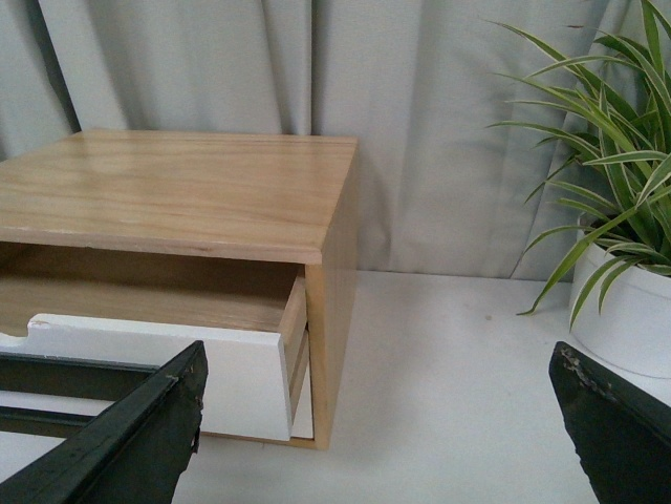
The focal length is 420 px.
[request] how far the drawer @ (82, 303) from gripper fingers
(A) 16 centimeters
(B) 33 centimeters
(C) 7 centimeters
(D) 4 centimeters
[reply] (B)
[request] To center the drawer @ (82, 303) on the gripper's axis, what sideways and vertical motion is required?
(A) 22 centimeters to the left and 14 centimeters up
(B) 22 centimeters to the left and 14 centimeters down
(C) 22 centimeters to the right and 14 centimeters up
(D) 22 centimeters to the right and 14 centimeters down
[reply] (B)
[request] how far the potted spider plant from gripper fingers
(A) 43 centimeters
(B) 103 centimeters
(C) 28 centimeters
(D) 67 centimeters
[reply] (A)
